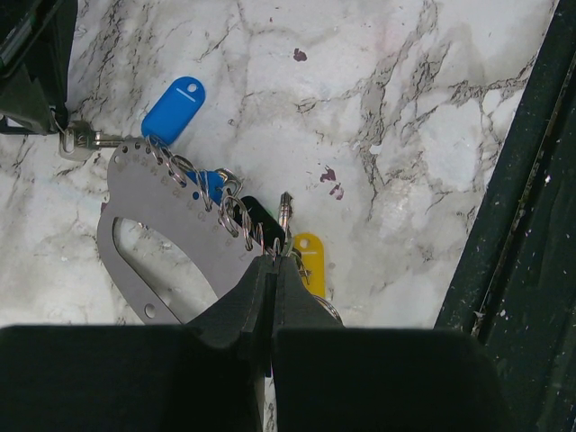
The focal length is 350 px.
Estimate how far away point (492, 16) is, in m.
0.225
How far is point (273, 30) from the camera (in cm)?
22.3
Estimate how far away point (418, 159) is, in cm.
21.7
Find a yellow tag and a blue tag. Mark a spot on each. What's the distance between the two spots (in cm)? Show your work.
Yellow tag: at (307, 242), depth ≈ 20.7 cm
Blue tag: at (183, 99), depth ≈ 21.2 cm
Difference across the image ≈ 11.4 cm
Depth difference = 21.2 - 20.7 = 0.5 cm
Straight-line distance = √(difference across the image² + depth difference²) = √(11.4² + 0.5²) = 11.4 cm
